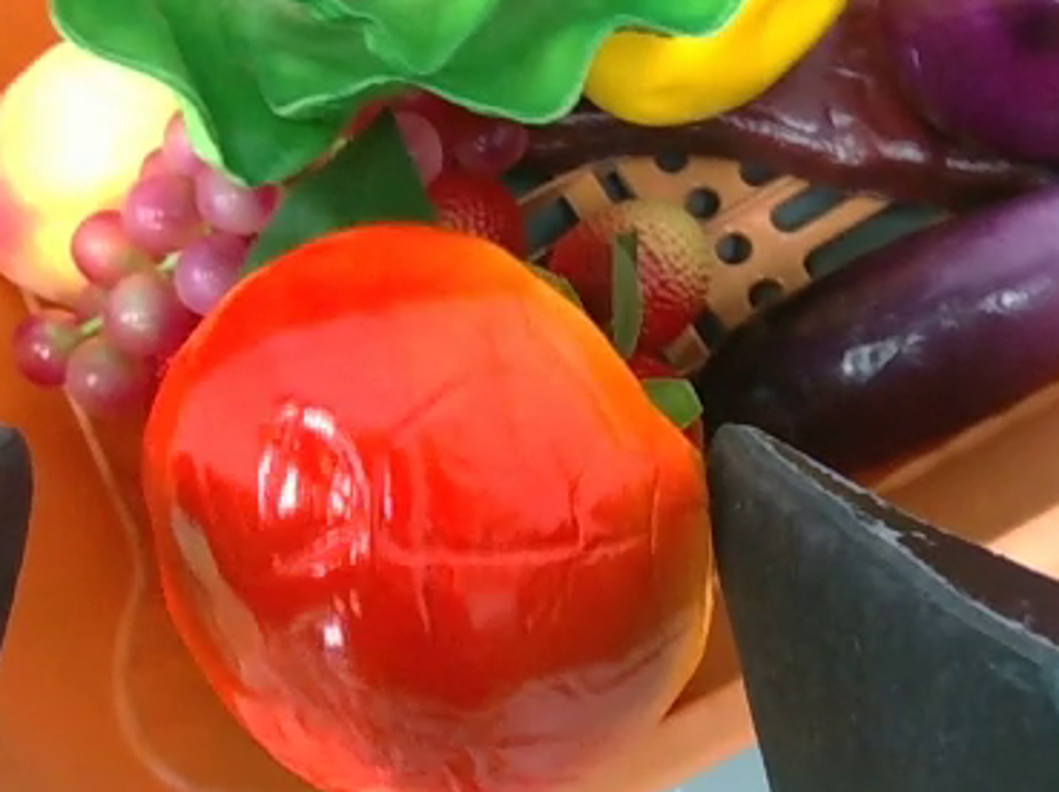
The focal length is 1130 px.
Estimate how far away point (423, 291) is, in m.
0.15
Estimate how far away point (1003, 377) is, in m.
0.24
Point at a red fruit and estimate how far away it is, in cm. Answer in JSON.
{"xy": [431, 512], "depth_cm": 13.0}
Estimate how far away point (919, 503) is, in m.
0.23
